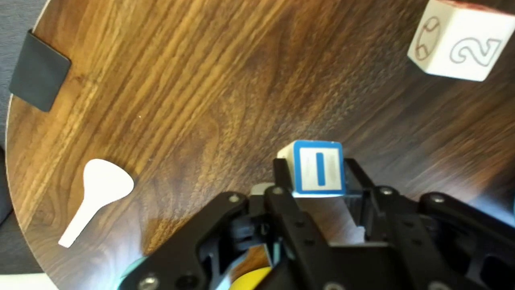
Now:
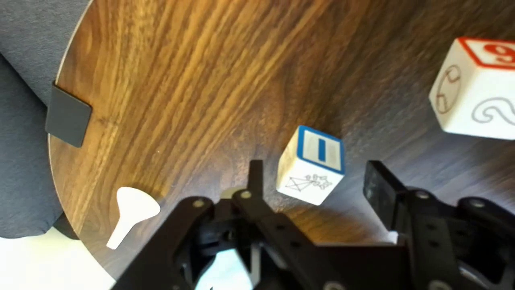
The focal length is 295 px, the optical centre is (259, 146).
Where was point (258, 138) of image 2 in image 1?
[248, 99]
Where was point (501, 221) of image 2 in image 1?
on the gripper
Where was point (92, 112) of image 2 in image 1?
[70, 68]
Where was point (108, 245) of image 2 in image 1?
[60, 242]
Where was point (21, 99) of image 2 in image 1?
out of view
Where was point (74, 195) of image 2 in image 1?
[28, 177]
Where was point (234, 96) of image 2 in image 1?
[229, 51]
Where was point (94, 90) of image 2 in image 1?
[77, 41]
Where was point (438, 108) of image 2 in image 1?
[418, 57]
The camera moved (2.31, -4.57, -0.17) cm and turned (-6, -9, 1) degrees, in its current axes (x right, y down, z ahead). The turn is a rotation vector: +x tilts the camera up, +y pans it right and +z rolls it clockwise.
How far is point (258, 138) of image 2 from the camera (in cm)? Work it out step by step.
Same point in image 1: (248, 99)
Lens distortion: small
Without the rotation = (248, 99) rotated by (6, 9, -1) degrees = (294, 66)
Disparity in y = 66 − 138 = -72 px
Pixels from centre = 66 − 146 = -80 px
Depth = (focal length × move down − pixels from centre × move ahead) ÷ disparity = (295 × (-4.57) − (-80) × (-0.17)) ÷ (-72) = (-1348.15 − 13.6) ÷ (-72) = -1361.75 ÷ (-72) = 18.9 cm
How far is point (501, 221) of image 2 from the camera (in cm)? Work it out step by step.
Same point in image 1: it moves with the camera, so can't triangulate
Depth by eye ≈ 10.5 cm
